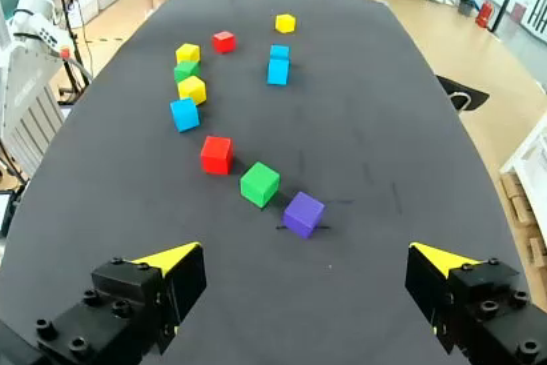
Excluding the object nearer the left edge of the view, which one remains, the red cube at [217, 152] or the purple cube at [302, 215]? The purple cube
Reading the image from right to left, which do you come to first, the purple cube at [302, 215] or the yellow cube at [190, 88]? The purple cube
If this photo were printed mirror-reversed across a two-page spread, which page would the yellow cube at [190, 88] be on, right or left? Right
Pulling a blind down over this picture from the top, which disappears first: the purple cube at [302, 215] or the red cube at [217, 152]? The red cube
